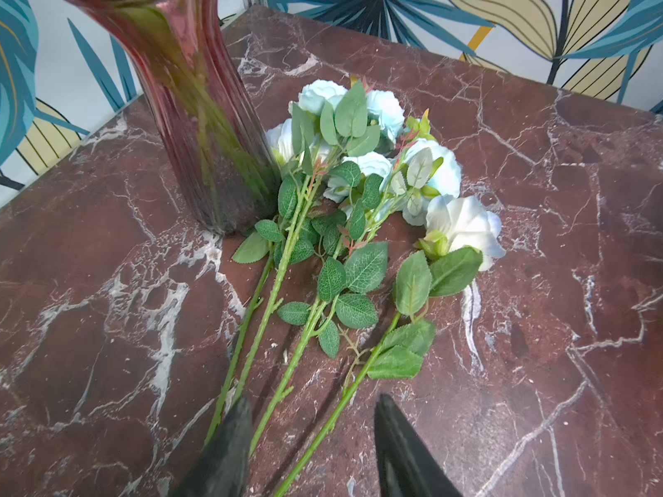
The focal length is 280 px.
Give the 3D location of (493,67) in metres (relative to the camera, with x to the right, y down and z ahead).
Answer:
(0.275, -0.291, 0.497)

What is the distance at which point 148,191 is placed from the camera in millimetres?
333

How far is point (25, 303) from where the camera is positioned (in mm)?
266

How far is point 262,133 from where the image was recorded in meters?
0.258

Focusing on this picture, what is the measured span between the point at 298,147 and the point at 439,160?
14.3 cm

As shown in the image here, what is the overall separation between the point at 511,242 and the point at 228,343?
0.309m

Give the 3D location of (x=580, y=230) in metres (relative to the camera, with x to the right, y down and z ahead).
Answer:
(0.269, -0.019, 0.323)

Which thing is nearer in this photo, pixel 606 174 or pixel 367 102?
pixel 367 102

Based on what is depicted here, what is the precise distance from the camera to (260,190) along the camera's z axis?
0.273 m

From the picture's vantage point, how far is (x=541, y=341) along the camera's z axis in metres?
0.268

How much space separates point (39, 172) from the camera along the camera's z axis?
36.7cm

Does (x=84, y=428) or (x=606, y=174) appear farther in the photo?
(x=606, y=174)

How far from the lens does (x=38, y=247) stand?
0.968ft

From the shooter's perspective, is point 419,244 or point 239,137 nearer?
point 239,137

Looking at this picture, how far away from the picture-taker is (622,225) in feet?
1.071

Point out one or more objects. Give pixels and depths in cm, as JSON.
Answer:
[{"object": "worktop", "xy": [88, 301], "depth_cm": 26.9}, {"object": "blue flowers", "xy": [444, 172], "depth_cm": 28.4}]

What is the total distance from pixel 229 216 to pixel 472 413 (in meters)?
0.270

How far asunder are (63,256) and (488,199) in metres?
0.489
